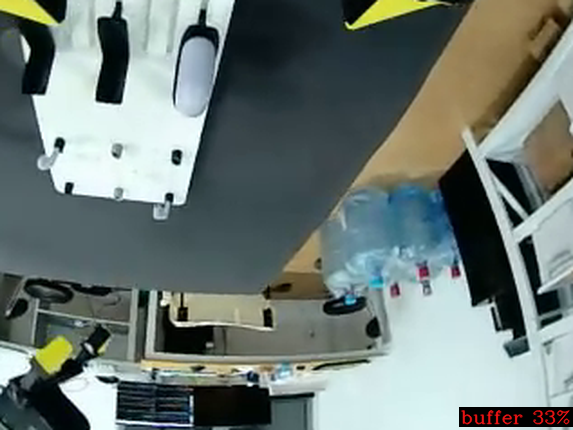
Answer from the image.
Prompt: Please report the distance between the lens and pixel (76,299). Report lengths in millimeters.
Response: 2455

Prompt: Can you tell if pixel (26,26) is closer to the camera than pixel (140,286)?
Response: Yes.

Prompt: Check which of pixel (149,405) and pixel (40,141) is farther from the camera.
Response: pixel (149,405)

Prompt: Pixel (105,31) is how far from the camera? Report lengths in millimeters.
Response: 205

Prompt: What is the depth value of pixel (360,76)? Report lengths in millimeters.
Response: 316

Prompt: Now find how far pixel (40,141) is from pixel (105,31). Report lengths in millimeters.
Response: 189

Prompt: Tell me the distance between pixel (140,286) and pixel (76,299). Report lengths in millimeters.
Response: 2170

